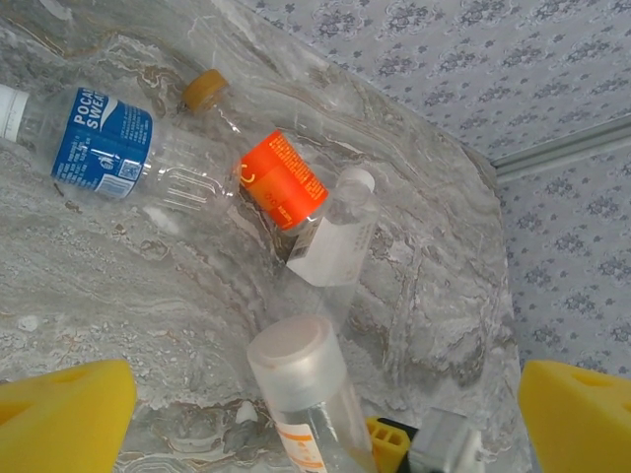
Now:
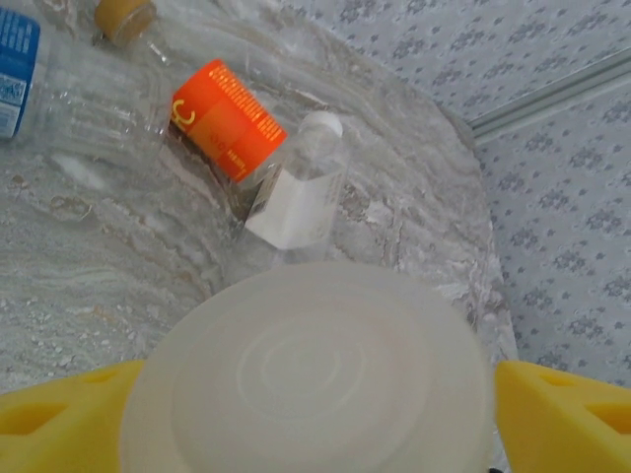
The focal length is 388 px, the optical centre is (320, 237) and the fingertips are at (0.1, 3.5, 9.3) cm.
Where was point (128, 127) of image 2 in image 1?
[208, 193]
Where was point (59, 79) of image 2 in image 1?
[163, 159]
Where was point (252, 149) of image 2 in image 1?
[299, 206]
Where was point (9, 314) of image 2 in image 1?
[109, 334]
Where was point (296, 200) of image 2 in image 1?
[331, 247]
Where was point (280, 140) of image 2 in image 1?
[322, 198]
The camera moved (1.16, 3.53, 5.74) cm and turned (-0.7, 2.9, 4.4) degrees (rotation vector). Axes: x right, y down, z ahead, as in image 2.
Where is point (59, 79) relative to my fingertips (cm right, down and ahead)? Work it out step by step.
In image 1: (163, 159)
Lens distortion: small
Without the rotation = (163, 159) rotated by (0.7, -2.9, -4.4) degrees = (133, 166)
Shift in y = 166 - 79 = 87 px
Pixels from centre = 166 - 237 = -71 px
Depth = (focal length * move down - pixels from centre * move ahead) / shift = (388 * 3.53 - (-71) * 5.74) / 87 = (1369.64 - (-407.54)) / 87 = 1777.18 / 87 = 20.4 cm
Right of the camera ≈ -13.9 cm
Down from the camera ≈ -8.5 cm
From the fingertips = (right, down, depth) - fingertips = (-13.9, -8.5, 20.4) - (0.1, 3.5, 9.3) = (-14.0, -12.0, 11.1) cm
Is that point where the fingertips would close? no
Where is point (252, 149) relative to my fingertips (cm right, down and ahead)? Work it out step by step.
In image 1: (299, 206)
Lens distortion: small
Without the rotation = (299, 206) rotated by (0.7, -2.9, -4.4) degrees = (277, 204)
Shift in y = 204 - 149 = 55 px
Pixels from centre = 204 - 237 = -33 px
Depth = (focal length * move down - pixels from centre * move ahead) / shift = (388 * 3.53 - (-33) * 5.74) / 55 = (1369.64 - (-189.42)) / 55 = 1559.06 / 55 = 28.3 cm
Right of the camera = (x - centre x) * depth / focal length = (252 - 320) * 28.3 / 388 = -5.0 cm
Down from the camera = (y - centre y) * depth / focal length = (149 - 237) * 28.3 / 388 = -6.4 cm
From the fingertips = (right, down, depth) - fingertips = (-5.0, -6.4, 28.3) - (0.1, 3.5, 9.3) = (-5.1, -9.9, 19.0) cm
Is that point where the fingertips would close? no
